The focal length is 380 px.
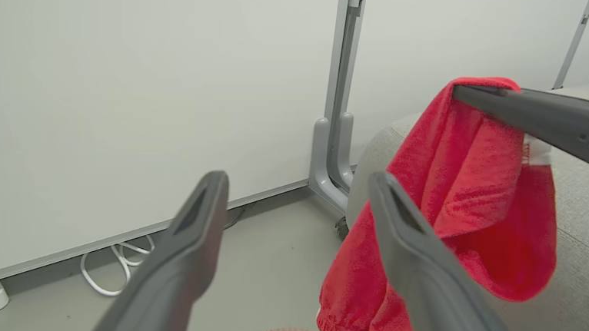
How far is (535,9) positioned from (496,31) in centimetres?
19.3

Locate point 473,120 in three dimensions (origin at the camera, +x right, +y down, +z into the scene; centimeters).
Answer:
(9.6, -2.4, 19.6)

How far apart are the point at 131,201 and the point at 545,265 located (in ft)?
2.19

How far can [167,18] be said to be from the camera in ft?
1.93

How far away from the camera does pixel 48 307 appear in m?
0.66

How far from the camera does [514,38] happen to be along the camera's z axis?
1127mm

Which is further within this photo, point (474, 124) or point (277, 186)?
point (277, 186)

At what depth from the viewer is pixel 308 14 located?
720 mm

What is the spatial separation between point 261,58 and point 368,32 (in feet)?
0.88

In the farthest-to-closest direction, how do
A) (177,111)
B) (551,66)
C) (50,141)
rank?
1. (551,66)
2. (177,111)
3. (50,141)

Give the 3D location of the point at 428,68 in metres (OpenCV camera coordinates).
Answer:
(0.359, -0.260, 0.985)

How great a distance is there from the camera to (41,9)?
0.50m

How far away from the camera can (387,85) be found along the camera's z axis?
0.93 metres

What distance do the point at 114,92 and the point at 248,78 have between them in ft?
0.77

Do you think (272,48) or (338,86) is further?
(338,86)

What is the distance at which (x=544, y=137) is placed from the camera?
0.17 metres

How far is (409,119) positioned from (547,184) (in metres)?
0.49

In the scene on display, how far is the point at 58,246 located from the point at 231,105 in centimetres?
39.1

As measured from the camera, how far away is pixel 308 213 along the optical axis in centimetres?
95.2

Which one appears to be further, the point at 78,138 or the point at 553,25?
the point at 553,25

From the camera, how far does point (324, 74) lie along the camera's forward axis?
81.1 cm

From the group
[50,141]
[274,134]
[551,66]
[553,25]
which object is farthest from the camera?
[551,66]

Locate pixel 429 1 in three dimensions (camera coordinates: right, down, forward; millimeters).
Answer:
(321, -390, 868)
